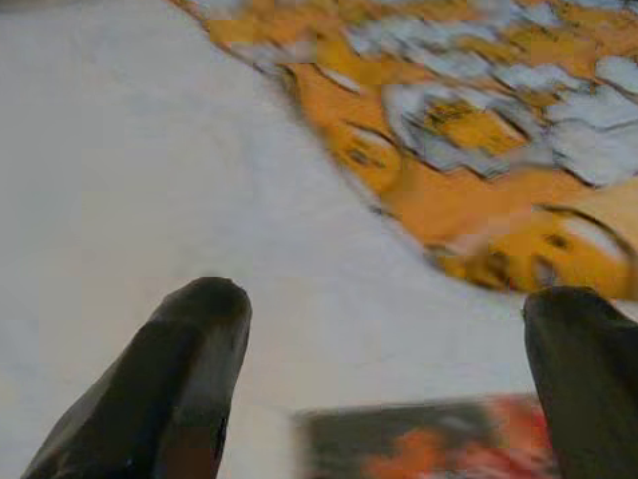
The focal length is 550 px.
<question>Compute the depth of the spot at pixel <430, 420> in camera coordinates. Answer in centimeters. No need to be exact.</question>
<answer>about 27 cm</answer>
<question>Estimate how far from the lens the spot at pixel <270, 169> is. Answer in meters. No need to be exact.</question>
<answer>about 0.48 m</answer>
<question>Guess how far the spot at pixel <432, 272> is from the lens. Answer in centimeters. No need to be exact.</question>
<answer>about 37 cm</answer>
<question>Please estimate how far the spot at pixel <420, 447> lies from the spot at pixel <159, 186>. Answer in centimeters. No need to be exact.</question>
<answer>about 30 cm</answer>
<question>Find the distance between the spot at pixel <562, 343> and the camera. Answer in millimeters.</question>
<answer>about 86 mm</answer>
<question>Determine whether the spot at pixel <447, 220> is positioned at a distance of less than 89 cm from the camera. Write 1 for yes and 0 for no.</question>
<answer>1</answer>
